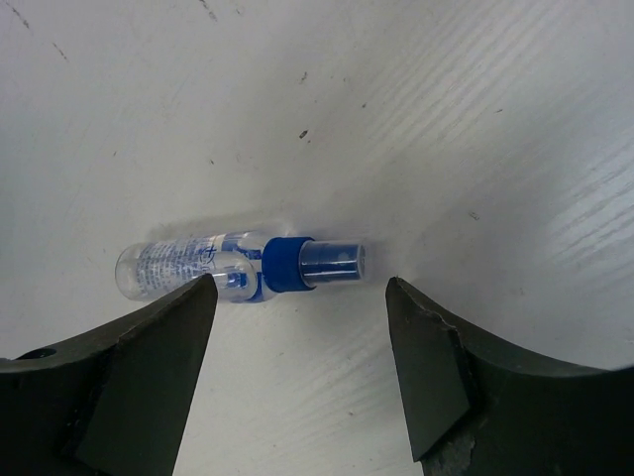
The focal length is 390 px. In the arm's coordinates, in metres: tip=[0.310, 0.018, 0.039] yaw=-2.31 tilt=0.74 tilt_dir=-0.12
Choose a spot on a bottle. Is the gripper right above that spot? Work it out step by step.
Bottle: at (252, 265)
Going straight down, the gripper lands at: (305, 284)
Error right in the picture ~ -0.025 m
Error up in the picture ~ 0.004 m
Picture right, in the arm's axes = (cos(yaw), sin(yaw)) = (cos(-2.31), sin(-2.31)) = (-0.674, -0.739)
Picture up, in the arm's axes = (-sin(yaw), cos(yaw)) = (0.739, -0.674)
Move = error right * picture right + error up * picture up = -0.025 * (-0.674, -0.739) + 0.004 * (0.739, -0.674) = (0.020, 0.016) m
Target = tip + move = (0.310, 0.018) + (0.020, 0.016) = (0.330, 0.034) m
Length of the move = sqrt(0.020**2 + 0.016**2) = 0.026 m
Lined up (within 0.02 m)? 0.026 >= 0.02, so no
